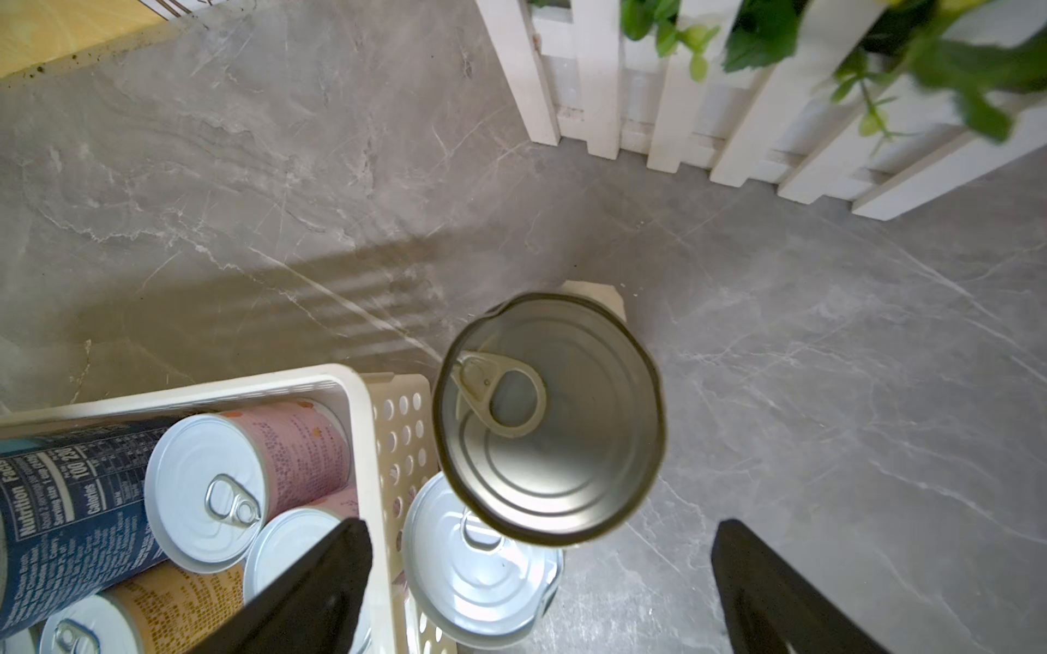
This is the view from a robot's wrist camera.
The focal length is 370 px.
how wide the small pink-labelled tin at pixel [245, 464] is?
Answer:
~2.5in
The small pink-labelled tin at pixel [245, 464] is how far from the basket at pixel [383, 403]?
Answer:
~3.4in
